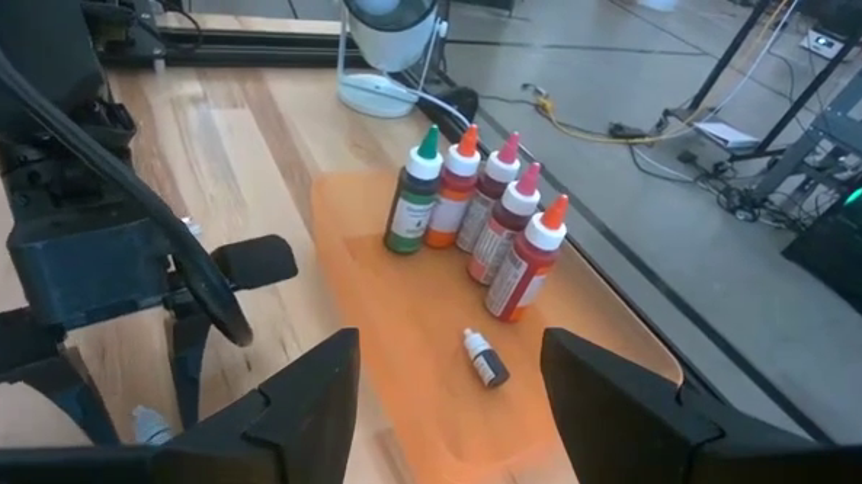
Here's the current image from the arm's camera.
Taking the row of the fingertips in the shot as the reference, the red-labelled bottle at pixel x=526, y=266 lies above it.
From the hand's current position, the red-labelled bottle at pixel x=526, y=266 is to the right.
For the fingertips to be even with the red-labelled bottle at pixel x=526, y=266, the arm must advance 23.7 centimeters.
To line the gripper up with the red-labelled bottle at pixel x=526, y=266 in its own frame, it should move 7.9 centimeters to the right and 7.0 centimeters down.
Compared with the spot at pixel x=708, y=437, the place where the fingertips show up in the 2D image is higher.
